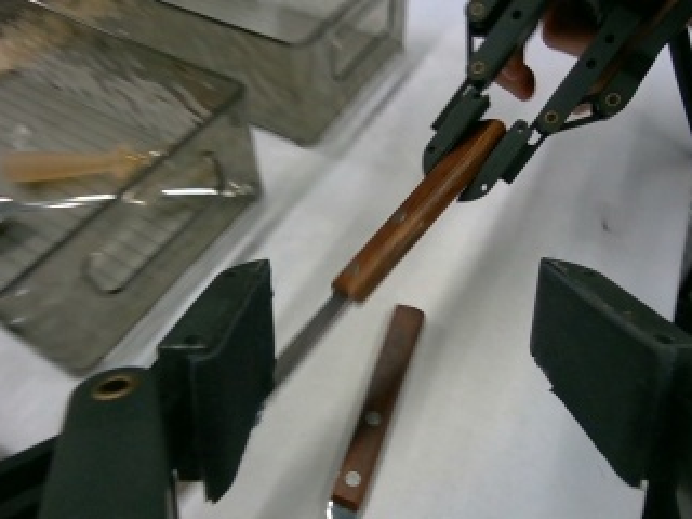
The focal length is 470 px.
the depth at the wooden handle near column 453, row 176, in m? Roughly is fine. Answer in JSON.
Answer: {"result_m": 0.18}
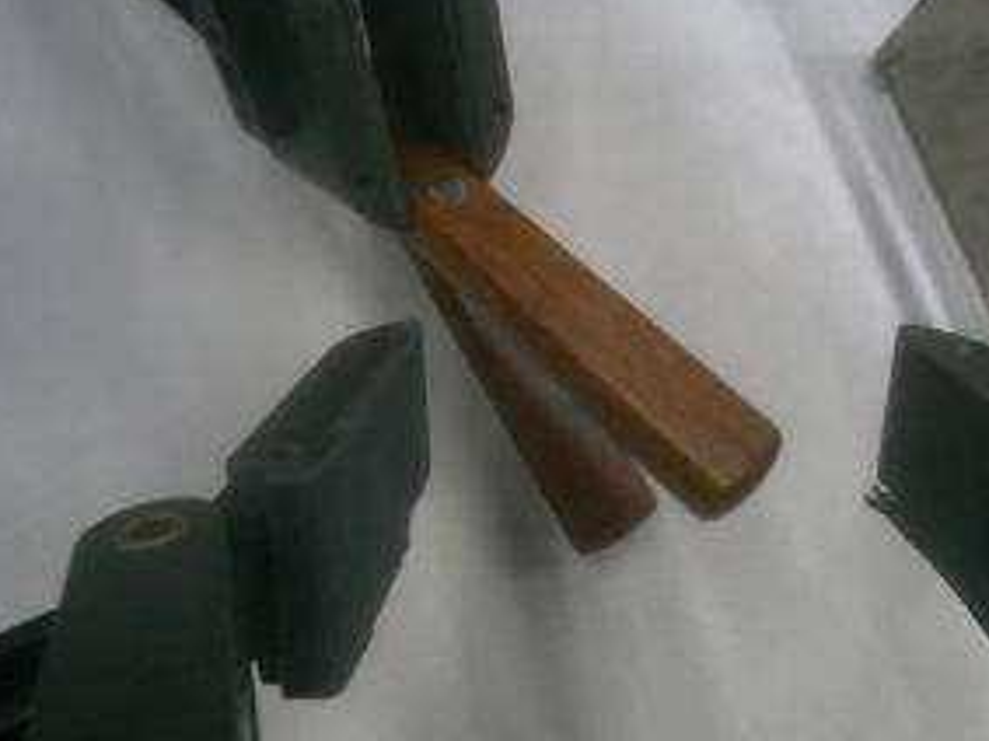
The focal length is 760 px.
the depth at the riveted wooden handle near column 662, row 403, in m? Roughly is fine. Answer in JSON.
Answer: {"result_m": 0.10}
